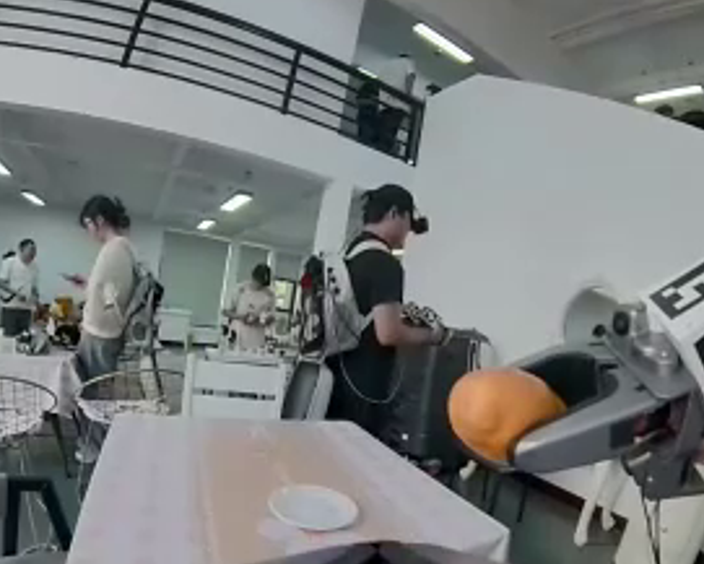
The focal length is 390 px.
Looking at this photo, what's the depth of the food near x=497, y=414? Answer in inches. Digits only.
8.5
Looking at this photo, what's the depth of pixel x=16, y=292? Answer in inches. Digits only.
160.1
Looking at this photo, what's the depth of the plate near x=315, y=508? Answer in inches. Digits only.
23.5
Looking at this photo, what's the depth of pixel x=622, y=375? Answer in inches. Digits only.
8.6
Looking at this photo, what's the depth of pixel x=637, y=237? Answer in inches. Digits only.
89.4
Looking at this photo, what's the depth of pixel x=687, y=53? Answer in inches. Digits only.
187.2
